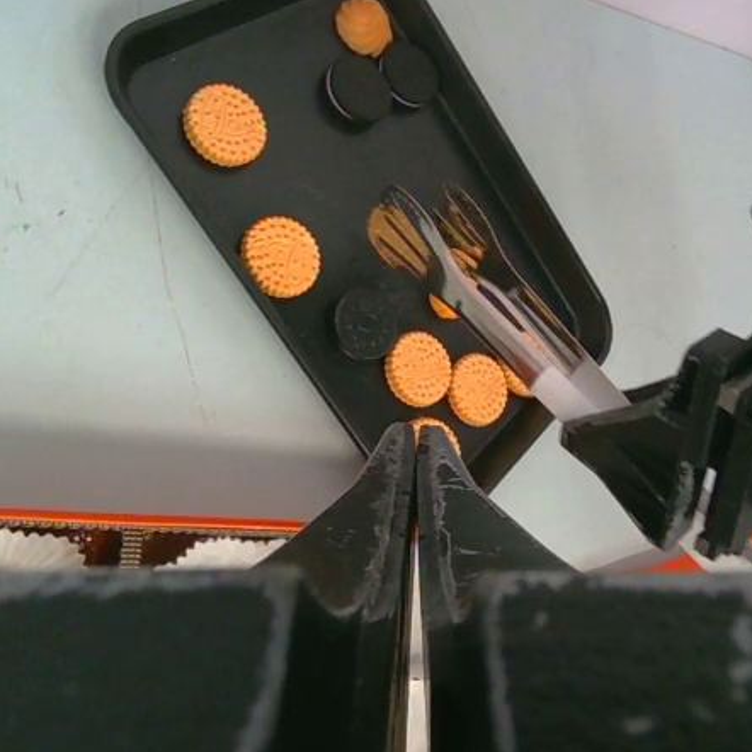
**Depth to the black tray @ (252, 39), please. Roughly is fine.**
The distance from the camera to the black tray @ (252, 39) is 452 mm.

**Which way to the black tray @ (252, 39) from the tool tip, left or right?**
Measured against the claw, the black tray @ (252, 39) lies left.

